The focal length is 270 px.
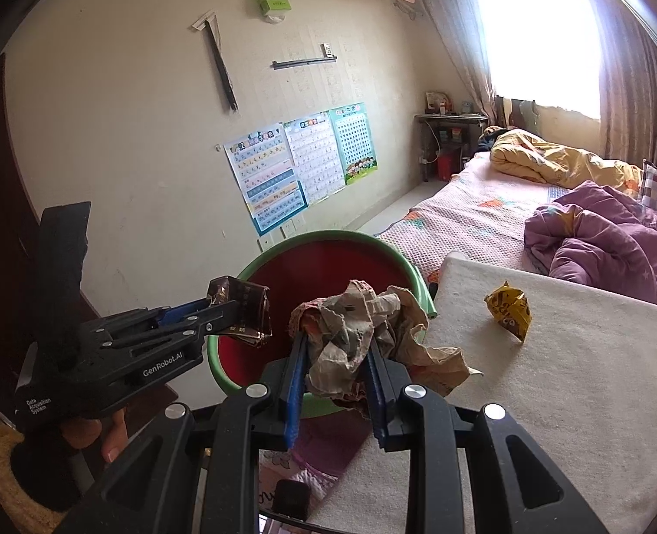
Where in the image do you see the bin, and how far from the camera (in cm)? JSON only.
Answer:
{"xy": [331, 261], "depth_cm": 35.6}

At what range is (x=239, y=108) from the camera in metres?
1.158

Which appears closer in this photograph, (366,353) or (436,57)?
(366,353)

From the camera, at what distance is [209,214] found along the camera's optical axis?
1.245 metres

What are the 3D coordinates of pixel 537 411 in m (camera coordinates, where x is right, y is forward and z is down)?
(0.186, 0.156, 0.126)

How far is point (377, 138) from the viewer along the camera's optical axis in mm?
1944

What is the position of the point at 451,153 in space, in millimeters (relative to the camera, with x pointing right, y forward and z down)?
(1219, 2291, -1141)

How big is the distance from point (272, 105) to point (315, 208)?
0.727m

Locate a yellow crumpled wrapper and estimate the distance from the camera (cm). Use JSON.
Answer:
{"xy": [509, 309], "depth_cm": 21.5}

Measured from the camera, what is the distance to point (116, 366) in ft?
0.273

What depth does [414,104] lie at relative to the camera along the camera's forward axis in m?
2.142

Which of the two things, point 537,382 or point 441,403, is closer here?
point 441,403

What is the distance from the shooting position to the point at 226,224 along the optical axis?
132.7cm

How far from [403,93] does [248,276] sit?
7.995 feet

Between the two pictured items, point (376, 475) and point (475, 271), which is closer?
point (376, 475)

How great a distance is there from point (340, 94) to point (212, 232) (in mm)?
1240

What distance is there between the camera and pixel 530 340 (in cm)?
21.4

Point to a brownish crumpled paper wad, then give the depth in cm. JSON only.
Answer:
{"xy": [353, 326], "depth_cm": 9.9}

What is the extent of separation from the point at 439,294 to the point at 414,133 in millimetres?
2467

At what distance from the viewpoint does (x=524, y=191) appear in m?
1.098
